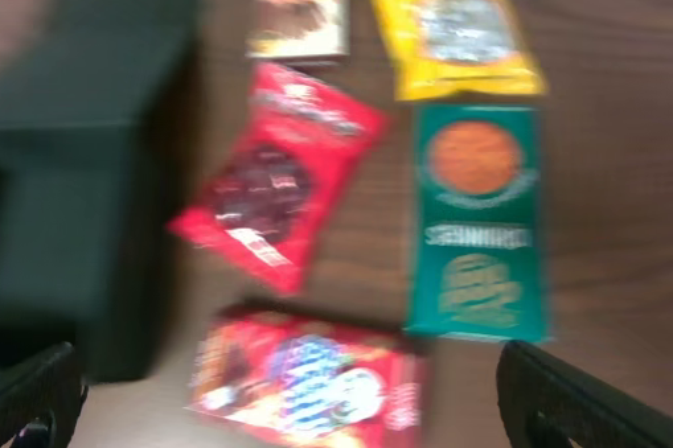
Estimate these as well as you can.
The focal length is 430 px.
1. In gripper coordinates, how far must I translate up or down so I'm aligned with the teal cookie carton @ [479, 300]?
8.3cm down.
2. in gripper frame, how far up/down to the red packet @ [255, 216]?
6.0cm down.
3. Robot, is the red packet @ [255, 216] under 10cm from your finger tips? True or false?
False.
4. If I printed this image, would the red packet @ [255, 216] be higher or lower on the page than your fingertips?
Higher.
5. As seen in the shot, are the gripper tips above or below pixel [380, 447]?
Above.
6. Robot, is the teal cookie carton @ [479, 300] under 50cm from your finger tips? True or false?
True.
